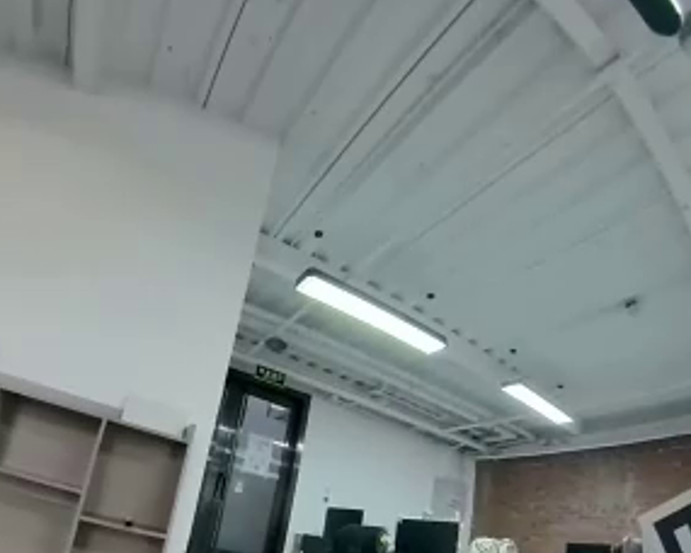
Question: Is the spot at pixel 73,529 nearer to the point the photo was taken from than the spot at pixel 192,534?
A: No
B: Yes
Answer: B

Question: depth from camera for the spot at pixel 61,551
A: 0.6 ft
B: 3.4 ft
C: 1.9 ft
D: 1.0 ft
Answer: C

Question: what is the distance from camera to the spot at pixel 447,505 minus the distance to the spot at pixel 238,525
A: 5.6 ft
B: 10.4 ft
Answer: A

Question: Could you check if the spot at pixel 454,226 is closer to the camera than 5 ft?
A: No
B: Yes
Answer: A

Question: Between the spot at pixel 192,534 and the spot at pixel 454,226, how far is it?
A: 6.0 ft
B: 11.7 ft
Answer: B

Question: I'd like the distance from the camera to the spot at pixel 369,389.
A: 4.5 ft
B: 6.6 ft
C: 9.8 ft
D: 14.4 ft
Answer: D

